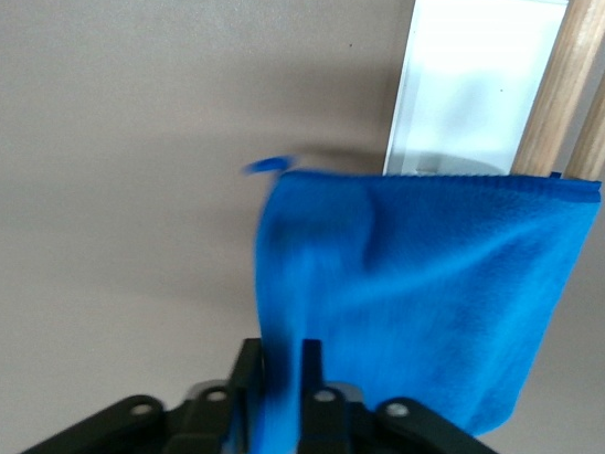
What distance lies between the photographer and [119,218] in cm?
33.1

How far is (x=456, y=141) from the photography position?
30.2 centimetres

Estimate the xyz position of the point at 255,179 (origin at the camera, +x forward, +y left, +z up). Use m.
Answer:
(0.318, 0.035, 0.035)

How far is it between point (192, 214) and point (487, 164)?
223mm

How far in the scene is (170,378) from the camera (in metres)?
0.389

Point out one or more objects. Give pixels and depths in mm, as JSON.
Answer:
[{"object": "rods", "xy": [570, 71], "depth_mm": 158}, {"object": "base plate", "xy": [471, 71], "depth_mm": 284}]

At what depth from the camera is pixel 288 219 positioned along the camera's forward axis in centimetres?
16.5

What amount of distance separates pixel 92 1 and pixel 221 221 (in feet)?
0.556

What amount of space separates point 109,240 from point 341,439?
29.4cm

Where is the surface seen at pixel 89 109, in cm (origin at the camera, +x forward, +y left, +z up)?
(30.0, 15.0, 8.2)

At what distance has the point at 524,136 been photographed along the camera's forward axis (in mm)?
177

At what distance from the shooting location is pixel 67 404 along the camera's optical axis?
402 mm

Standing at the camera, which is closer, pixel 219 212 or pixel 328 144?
pixel 328 144

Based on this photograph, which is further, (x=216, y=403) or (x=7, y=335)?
(x=7, y=335)

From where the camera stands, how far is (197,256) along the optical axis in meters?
0.342

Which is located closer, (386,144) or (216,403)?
(216,403)

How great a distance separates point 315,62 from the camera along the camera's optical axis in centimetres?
28.6
